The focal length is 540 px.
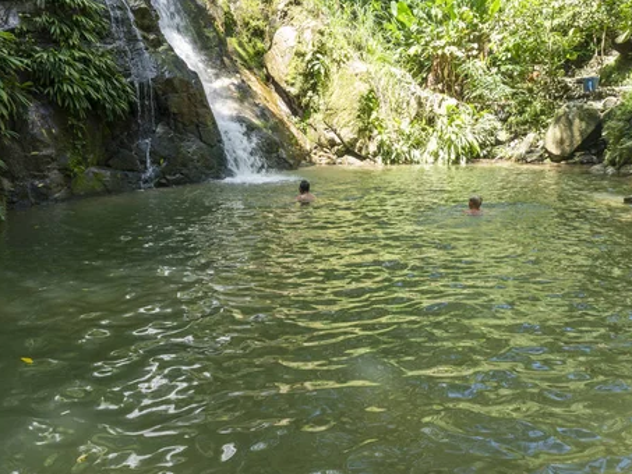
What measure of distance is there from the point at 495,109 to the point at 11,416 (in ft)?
70.6

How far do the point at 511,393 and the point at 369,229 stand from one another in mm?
4858

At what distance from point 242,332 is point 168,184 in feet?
32.7

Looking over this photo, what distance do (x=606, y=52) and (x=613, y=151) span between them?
1286 centimetres

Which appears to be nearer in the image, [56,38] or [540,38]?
[56,38]

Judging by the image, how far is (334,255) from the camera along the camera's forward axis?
663 cm

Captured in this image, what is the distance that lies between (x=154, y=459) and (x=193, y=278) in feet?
10.2

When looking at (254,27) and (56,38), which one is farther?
(254,27)

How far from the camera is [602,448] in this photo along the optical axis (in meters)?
2.86

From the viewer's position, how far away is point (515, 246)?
278 inches

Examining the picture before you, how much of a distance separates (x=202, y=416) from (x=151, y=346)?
1105 millimetres

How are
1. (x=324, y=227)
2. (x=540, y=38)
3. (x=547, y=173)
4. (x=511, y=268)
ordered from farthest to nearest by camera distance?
(x=540, y=38)
(x=547, y=173)
(x=324, y=227)
(x=511, y=268)

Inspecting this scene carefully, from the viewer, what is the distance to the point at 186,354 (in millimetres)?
3897

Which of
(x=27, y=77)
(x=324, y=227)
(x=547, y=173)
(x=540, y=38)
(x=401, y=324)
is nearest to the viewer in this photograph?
(x=401, y=324)

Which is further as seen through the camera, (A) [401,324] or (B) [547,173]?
(B) [547,173]

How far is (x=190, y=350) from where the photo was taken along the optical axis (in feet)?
13.0

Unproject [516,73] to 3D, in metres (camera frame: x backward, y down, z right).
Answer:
(-21.29, -6.34, 7.73)

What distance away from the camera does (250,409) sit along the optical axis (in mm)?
3193

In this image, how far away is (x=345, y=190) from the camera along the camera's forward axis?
41.1 feet

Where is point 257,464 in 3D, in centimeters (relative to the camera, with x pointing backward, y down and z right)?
(-267, 114, -30)

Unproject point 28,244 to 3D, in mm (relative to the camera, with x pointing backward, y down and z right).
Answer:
(-7225, 108, -4019)

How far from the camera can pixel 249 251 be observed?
6828mm

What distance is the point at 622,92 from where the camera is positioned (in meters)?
19.2
